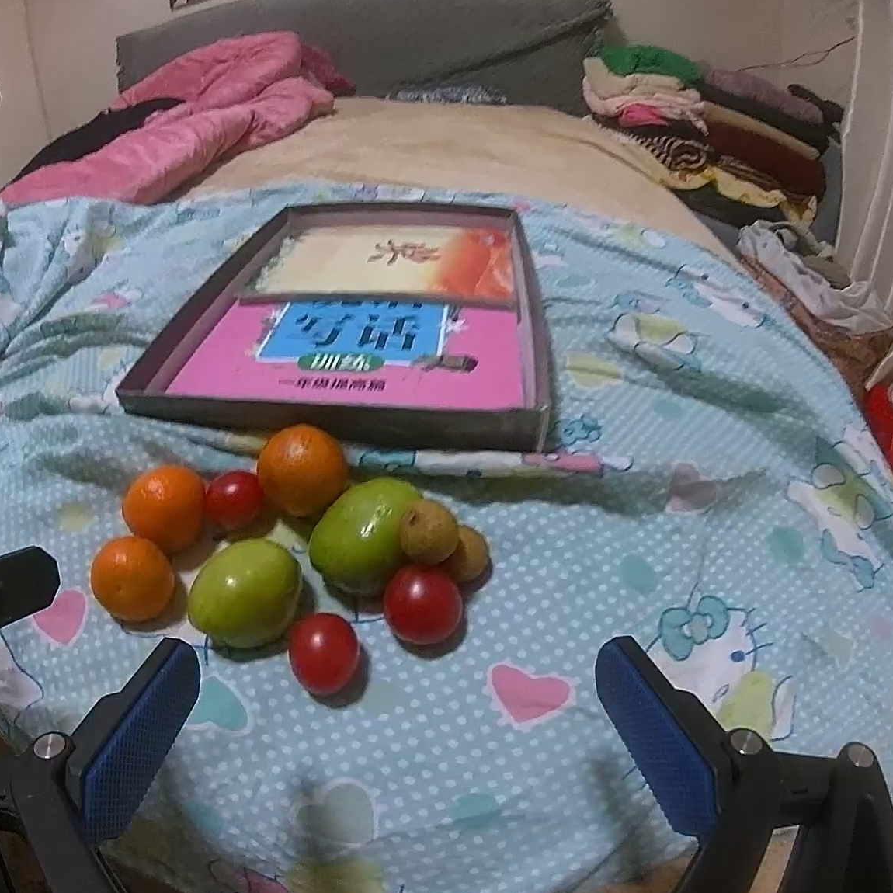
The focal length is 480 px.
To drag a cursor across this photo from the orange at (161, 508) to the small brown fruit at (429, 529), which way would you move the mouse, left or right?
Right.
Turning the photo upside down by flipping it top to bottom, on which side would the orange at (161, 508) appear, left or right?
Left.
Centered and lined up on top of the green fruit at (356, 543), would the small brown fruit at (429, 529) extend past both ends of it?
No.
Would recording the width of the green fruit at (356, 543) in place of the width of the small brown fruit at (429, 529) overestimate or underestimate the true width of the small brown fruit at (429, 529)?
Overestimate.
